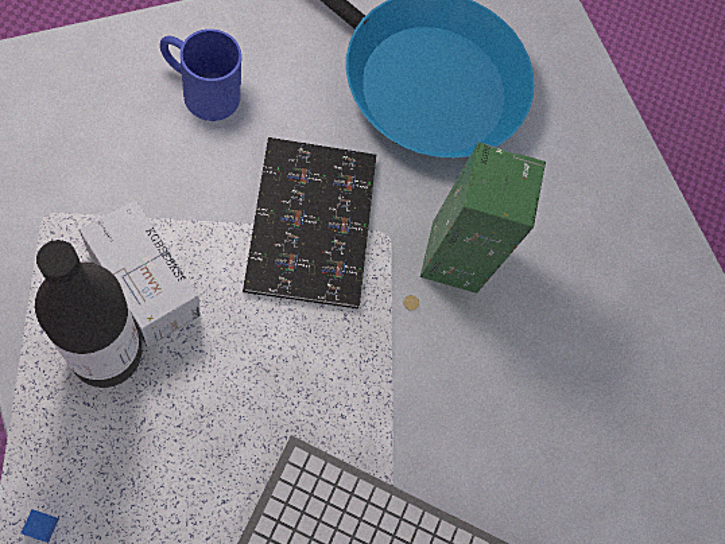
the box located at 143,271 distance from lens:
91.4 cm
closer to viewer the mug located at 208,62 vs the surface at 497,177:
The surface at 497,177
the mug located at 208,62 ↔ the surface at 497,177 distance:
41.3 cm
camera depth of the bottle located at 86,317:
75.1 cm
